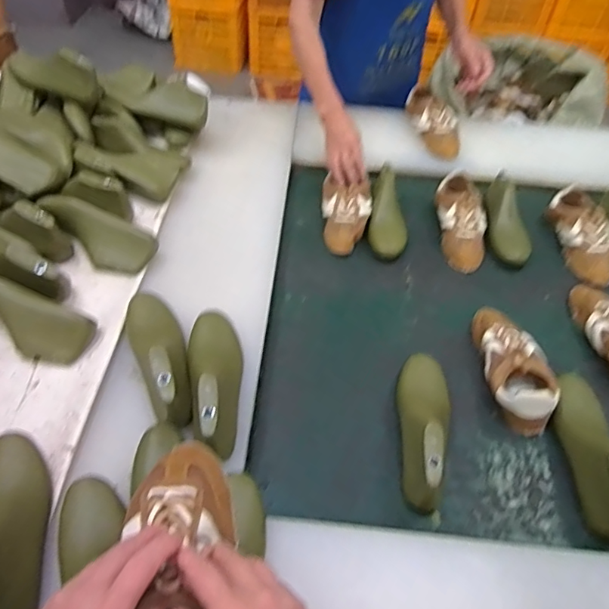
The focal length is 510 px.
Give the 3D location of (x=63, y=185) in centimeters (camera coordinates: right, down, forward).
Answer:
(-46.1, -22.8, 96.7)

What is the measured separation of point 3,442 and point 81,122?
736 mm

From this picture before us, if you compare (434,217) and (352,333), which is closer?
(352,333)

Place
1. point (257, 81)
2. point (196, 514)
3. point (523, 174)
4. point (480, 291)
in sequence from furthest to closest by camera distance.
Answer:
1. point (257, 81)
2. point (523, 174)
3. point (480, 291)
4. point (196, 514)

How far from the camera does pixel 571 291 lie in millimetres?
1007

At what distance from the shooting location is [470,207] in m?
1.078

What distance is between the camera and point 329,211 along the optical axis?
109.6cm

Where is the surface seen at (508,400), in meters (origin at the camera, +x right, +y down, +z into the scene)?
(0.313, 0.146, 0.786)

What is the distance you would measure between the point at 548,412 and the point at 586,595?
9.91 inches

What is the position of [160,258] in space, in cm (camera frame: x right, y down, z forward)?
(-26.6, -8.6, 93.5)

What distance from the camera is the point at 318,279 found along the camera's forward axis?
3.310ft

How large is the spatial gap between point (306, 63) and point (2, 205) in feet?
2.247

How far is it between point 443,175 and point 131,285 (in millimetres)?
721

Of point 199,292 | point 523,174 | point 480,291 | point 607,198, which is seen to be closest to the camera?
point 199,292

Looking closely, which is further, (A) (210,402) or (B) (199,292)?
(B) (199,292)

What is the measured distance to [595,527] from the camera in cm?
71.0

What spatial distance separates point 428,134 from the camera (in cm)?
124.2

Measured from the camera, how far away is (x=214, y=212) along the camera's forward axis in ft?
3.360

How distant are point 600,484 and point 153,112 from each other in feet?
3.624

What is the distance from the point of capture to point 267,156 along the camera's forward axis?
1.225 meters

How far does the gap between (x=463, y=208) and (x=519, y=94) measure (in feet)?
3.514

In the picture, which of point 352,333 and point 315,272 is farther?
point 315,272

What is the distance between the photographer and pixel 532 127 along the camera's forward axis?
151.3 centimetres
